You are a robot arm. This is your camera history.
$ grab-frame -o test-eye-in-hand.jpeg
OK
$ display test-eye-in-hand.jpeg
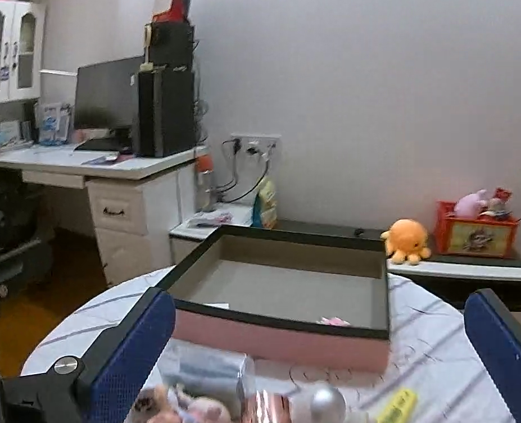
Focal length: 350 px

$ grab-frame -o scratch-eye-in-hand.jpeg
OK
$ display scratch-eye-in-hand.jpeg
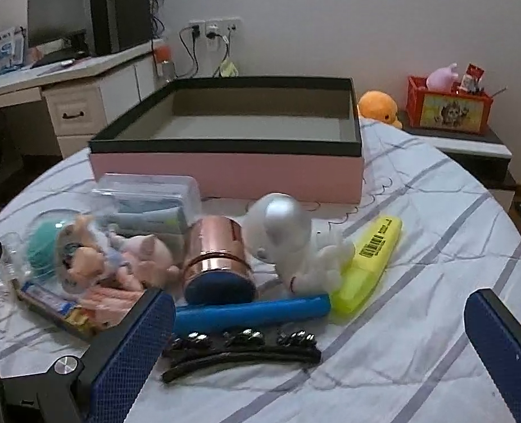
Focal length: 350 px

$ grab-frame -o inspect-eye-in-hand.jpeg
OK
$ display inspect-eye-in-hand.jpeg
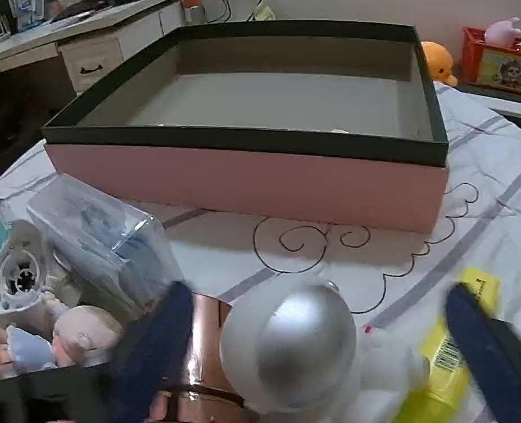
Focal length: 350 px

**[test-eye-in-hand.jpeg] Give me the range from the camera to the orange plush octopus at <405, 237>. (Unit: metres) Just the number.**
1.190

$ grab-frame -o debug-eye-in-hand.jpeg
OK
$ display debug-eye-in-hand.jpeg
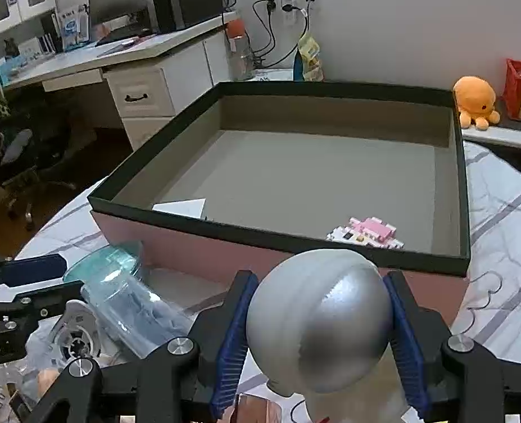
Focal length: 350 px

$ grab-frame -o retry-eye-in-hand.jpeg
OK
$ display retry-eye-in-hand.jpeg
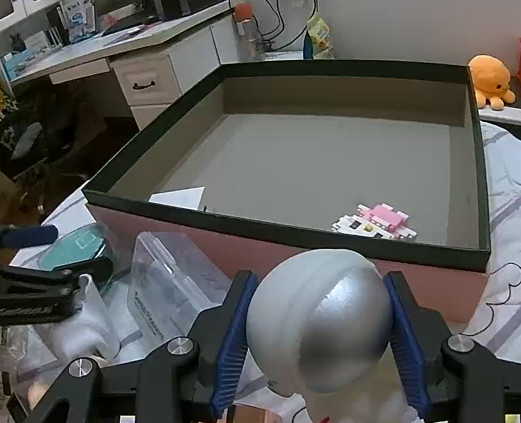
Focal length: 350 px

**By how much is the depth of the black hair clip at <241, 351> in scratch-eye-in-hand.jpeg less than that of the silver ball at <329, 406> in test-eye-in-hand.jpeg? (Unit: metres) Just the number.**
0.050

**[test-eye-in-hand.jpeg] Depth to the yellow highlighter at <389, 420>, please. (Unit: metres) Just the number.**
0.251

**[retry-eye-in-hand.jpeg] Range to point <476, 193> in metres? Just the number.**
0.173

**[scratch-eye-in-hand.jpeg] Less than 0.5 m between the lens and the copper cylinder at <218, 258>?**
yes

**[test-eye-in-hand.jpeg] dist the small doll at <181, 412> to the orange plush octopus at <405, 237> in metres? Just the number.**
1.123

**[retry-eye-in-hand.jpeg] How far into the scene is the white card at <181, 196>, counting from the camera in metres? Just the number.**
0.263

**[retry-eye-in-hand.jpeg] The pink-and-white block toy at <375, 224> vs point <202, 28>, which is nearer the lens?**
pink-and-white block toy at <375, 224>

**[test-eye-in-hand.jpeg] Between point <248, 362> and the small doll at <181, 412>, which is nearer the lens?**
small doll at <181, 412>

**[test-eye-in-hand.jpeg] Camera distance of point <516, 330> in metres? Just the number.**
0.071

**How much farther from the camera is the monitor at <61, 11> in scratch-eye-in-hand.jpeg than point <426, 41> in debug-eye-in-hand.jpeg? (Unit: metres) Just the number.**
0.228

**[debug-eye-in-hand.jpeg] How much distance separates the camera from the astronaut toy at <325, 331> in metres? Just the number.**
0.083

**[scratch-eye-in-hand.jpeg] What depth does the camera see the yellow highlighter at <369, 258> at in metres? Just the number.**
0.225

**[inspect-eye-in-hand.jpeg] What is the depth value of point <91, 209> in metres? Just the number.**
0.154

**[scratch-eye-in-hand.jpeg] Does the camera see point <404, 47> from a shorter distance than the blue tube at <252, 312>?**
no

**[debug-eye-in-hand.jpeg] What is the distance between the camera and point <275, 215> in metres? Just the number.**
0.286

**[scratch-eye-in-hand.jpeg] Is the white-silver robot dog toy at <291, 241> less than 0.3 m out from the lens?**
yes

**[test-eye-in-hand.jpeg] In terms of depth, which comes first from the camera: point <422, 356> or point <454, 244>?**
point <422, 356>

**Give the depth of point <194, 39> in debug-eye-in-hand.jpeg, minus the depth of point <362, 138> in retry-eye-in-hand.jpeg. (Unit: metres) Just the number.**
0.845

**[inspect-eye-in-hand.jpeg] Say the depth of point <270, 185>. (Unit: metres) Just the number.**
0.188

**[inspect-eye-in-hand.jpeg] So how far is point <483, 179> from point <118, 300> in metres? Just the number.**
0.230

